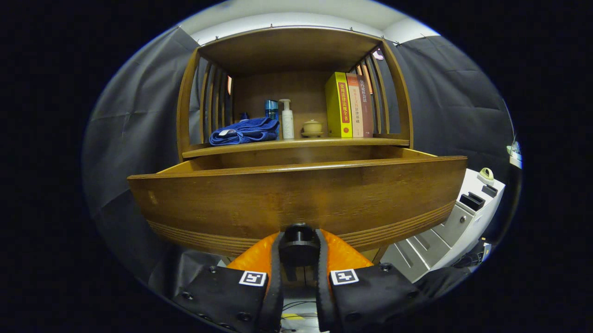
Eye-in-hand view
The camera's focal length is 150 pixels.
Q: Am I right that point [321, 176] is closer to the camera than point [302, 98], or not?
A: Yep.
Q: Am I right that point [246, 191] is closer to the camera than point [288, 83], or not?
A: Yep.
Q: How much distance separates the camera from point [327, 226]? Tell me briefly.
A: The image puts point [327, 226] at a depth of 6.0 inches.
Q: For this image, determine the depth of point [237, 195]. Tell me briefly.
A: The camera is separated from point [237, 195] by 5.4 inches.
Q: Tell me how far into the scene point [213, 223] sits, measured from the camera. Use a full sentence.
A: The estimated depth of point [213, 223] from the camera is 5.7 inches.
